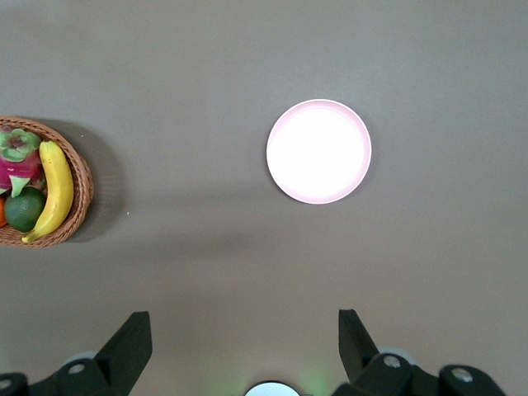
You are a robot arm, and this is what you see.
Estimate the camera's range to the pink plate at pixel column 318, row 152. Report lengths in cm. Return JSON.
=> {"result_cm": 61.9}
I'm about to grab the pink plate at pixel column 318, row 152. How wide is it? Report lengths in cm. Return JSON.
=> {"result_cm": 19.9}
